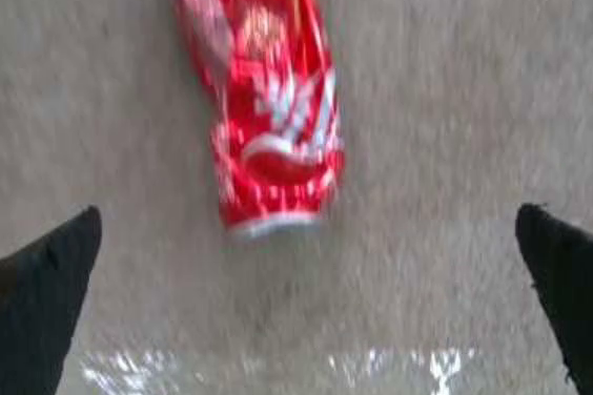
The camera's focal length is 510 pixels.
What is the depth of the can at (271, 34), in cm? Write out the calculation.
Actual span ≈ 6.3 cm
Edges: (189, 52), (323, 23)
Span in the image = √((323 − 189)² + (52 − 23)²) = 137 px
Depth = focal length × actual span / span in the image = 510 × 6.3 / 137 = 23.5 cm
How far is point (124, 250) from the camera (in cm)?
27.5
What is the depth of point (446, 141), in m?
0.265
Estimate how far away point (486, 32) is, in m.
0.266
